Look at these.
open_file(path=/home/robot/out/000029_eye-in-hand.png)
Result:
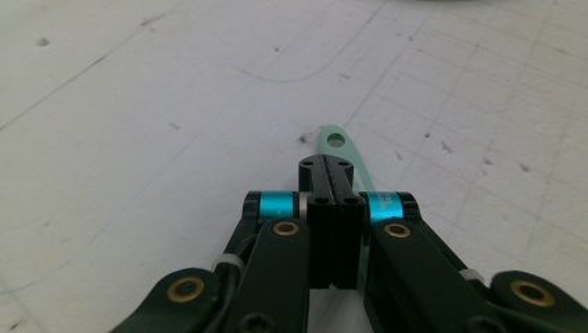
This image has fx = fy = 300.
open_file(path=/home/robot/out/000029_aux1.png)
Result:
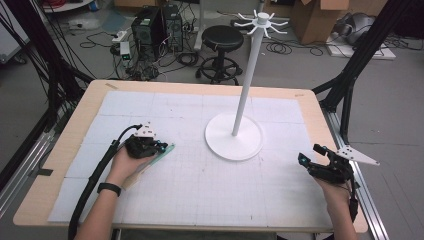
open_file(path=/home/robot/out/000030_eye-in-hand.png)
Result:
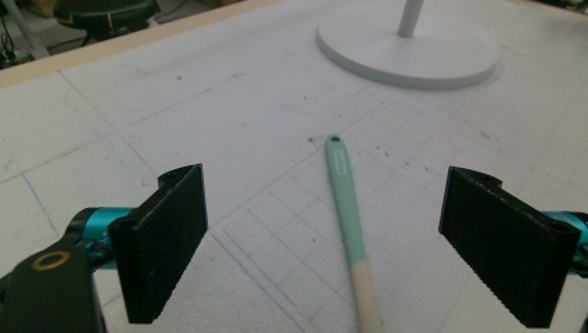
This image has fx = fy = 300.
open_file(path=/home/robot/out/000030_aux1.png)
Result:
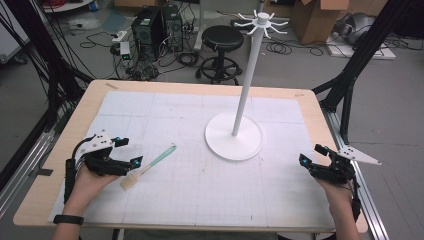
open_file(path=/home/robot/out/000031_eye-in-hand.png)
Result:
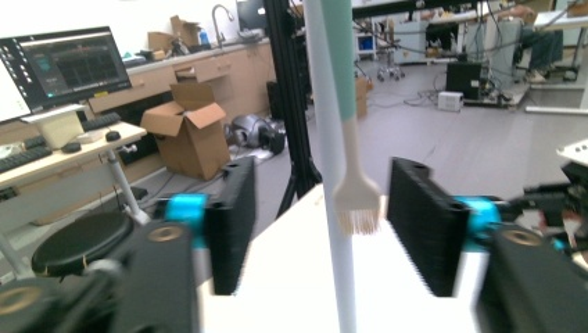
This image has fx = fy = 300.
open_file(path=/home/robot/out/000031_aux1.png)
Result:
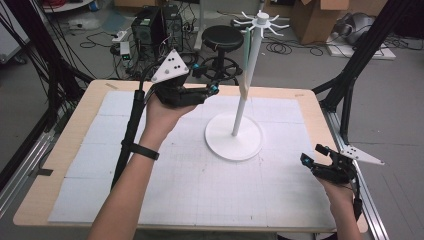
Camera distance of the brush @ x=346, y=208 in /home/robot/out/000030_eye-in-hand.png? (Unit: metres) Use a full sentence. The z-distance from the camera to the brush @ x=346, y=208 in /home/robot/out/000030_eye-in-hand.png is 0.189 metres.
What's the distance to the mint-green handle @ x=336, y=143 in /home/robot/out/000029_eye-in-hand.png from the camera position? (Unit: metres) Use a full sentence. Seen from the camera, the mint-green handle @ x=336, y=143 in /home/robot/out/000029_eye-in-hand.png lies at a depth of 0.127 metres.
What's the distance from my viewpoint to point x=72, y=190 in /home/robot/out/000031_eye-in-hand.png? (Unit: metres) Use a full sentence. The depth of point x=72, y=190 in /home/robot/out/000031_eye-in-hand.png is 1.580 metres.
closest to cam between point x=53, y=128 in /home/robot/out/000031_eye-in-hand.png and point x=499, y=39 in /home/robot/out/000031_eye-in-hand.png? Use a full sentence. Of point x=53, y=128 in /home/robot/out/000031_eye-in-hand.png and point x=499, y=39 in /home/robot/out/000031_eye-in-hand.png, the shallower in depth is point x=53, y=128 in /home/robot/out/000031_eye-in-hand.png.
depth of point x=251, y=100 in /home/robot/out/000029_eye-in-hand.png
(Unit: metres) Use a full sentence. The camera sees point x=251, y=100 in /home/robot/out/000029_eye-in-hand.png at a depth of 0.138 metres.
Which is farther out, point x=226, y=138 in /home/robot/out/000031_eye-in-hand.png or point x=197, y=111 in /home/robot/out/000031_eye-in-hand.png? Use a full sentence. Given point x=226, y=138 in /home/robot/out/000031_eye-in-hand.png and point x=197, y=111 in /home/robot/out/000031_eye-in-hand.png, the farther one from the lens is point x=226, y=138 in /home/robot/out/000031_eye-in-hand.png.
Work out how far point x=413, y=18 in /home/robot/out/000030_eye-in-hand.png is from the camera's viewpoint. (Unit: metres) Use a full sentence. In camera coordinates, point x=413, y=18 in /home/robot/out/000030_eye-in-hand.png has a depth of 0.337 metres.
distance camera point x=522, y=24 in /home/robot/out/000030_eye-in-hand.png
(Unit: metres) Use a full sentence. The depth of point x=522, y=24 in /home/robot/out/000030_eye-in-hand.png is 0.424 metres.
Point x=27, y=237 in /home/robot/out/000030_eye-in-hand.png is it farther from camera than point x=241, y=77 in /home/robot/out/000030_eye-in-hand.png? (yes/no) no
